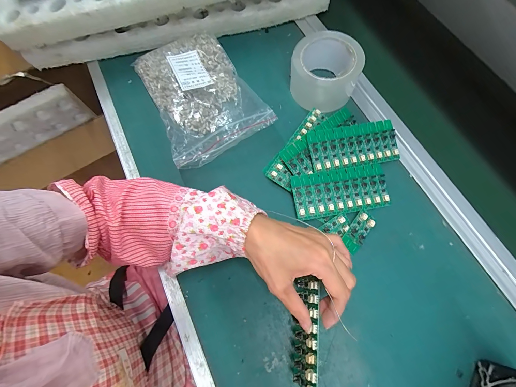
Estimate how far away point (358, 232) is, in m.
0.33
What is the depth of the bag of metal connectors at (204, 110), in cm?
39.7
